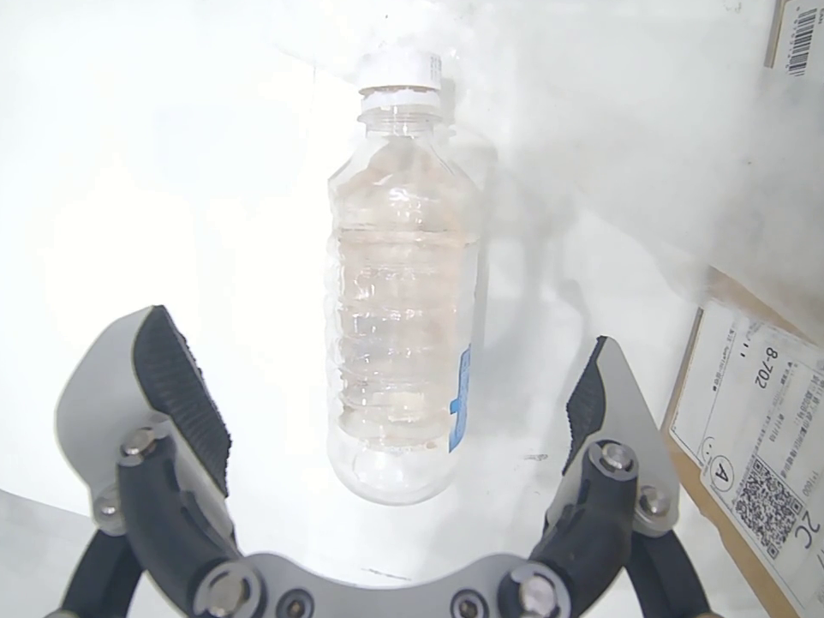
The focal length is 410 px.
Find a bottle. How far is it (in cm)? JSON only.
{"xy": [403, 246], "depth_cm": 14.2}
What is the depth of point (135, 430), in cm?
8.4
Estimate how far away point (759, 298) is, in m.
0.155
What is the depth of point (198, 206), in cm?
20.8
